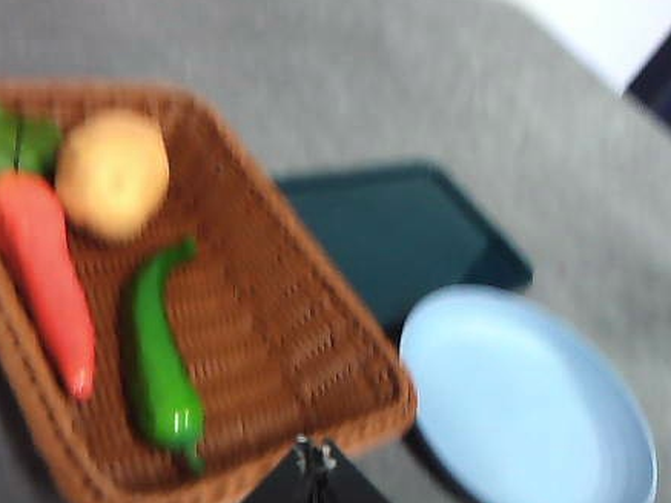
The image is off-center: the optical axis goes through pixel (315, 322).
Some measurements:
1. In the camera's frame, with x right, y down, z forward, what is the (x, y, z) position of the long glossy green pepper in centimetres?
(-7.0, 4.3, 33.4)
2. how far is the orange carrot-like vegetable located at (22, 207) from the camera along each axis (x right, y down, z forward)? give three numbers in centimetres.
(-15.7, -6.2, 37.4)
